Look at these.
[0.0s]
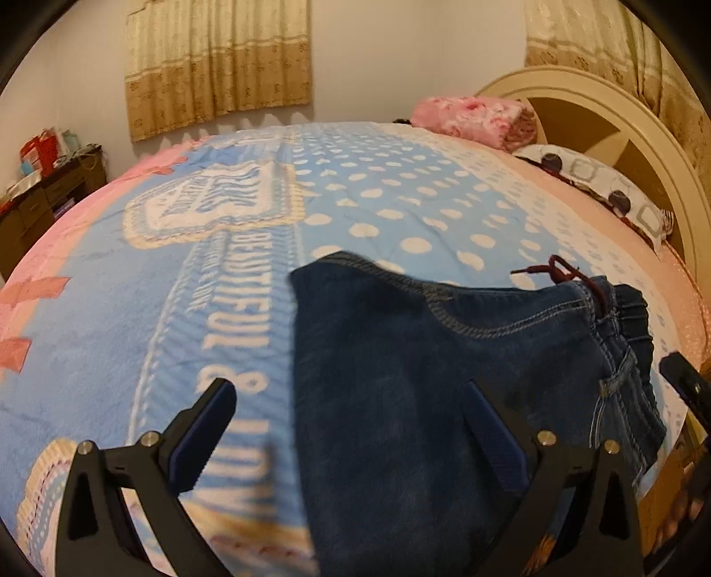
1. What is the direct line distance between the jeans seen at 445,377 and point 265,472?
That's roughly 10.1cm.
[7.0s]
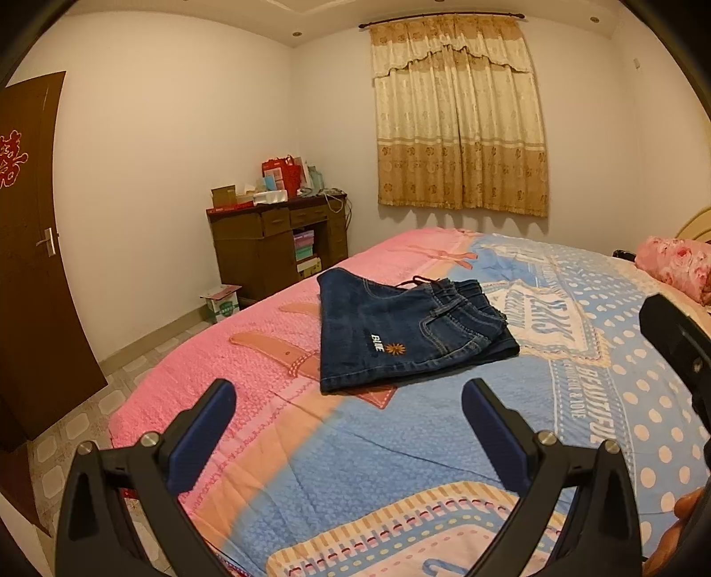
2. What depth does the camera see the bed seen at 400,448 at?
Looks like 24.1cm.
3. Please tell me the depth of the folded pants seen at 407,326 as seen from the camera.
About 41.1cm from the camera.
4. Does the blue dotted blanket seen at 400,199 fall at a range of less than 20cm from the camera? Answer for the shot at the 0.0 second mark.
No
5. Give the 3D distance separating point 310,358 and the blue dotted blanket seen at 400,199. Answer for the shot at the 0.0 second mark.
29.4cm
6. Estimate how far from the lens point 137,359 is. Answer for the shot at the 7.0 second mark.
Point 137,359 sits about 142.6cm away.
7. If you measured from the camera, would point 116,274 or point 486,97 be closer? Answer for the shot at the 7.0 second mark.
Looks like point 116,274.
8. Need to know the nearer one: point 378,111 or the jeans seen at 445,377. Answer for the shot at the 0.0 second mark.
Looks like the jeans seen at 445,377.
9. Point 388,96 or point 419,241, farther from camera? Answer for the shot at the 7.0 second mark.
Point 388,96 is the farther one.
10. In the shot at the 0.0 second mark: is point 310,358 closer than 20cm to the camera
Yes
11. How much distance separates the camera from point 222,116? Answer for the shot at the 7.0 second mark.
Depth: 166.5cm.
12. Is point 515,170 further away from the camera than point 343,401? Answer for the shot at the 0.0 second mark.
Yes
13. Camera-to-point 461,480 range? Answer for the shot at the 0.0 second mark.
Roughly 8.6cm from the viewpoint.
